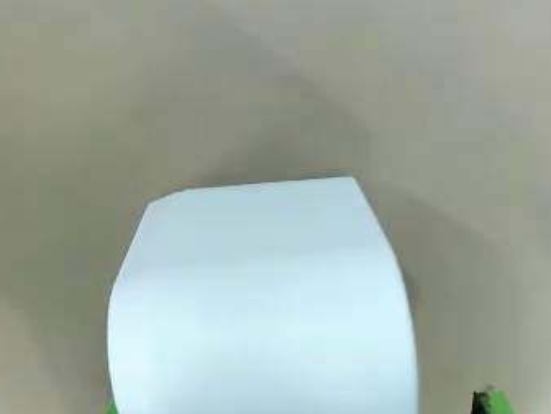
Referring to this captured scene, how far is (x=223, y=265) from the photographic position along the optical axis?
9.5 cm

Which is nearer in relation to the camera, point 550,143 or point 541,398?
point 550,143

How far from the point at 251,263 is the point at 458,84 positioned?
77 mm

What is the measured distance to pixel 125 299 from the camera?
90mm

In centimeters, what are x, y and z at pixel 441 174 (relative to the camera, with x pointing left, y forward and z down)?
(-4.3, 14.8, -0.8)

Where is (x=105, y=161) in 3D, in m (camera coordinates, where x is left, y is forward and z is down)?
(0.043, 0.145, -0.011)

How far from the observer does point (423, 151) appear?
14.5 cm

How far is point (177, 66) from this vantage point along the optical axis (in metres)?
0.137

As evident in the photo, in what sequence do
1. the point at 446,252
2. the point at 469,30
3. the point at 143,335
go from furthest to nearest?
the point at 446,252
the point at 469,30
the point at 143,335

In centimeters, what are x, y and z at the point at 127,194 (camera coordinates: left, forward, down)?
(3.8, 14.9, -0.3)

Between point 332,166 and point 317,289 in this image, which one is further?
point 332,166

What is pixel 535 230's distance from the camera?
15.3 cm

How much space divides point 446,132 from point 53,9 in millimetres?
102

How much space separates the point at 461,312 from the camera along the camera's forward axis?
162 millimetres

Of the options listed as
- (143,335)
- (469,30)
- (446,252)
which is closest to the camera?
(143,335)

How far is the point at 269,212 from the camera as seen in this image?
0.112m

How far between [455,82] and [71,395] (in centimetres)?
14.4

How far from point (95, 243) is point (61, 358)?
0.042 metres

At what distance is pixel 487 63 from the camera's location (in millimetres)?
137

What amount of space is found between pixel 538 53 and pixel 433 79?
0.029 meters

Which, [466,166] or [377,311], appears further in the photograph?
[466,166]

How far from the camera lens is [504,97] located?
0.140m
